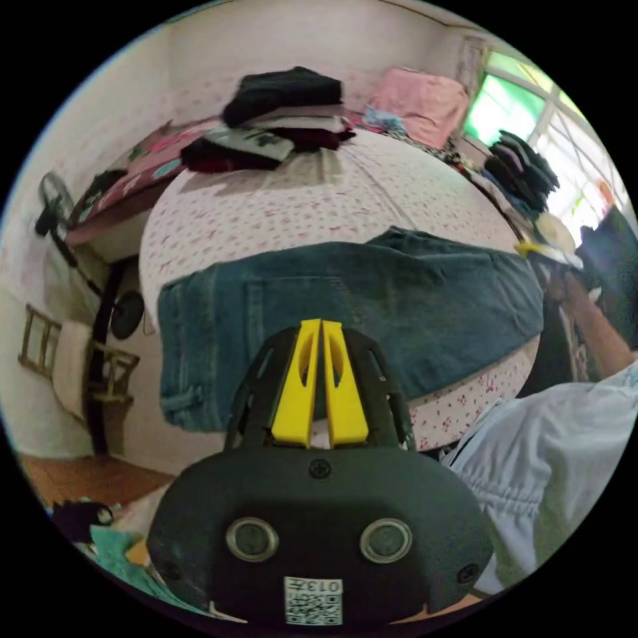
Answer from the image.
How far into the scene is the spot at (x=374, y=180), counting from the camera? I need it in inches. 18.9 in
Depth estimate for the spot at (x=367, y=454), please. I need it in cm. 4.9 cm
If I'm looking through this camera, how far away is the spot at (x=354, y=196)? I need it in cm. 43.0 cm
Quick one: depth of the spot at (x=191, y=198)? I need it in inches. 15.3 in
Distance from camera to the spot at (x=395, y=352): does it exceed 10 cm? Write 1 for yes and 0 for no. 1
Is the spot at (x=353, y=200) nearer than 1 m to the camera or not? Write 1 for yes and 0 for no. 1
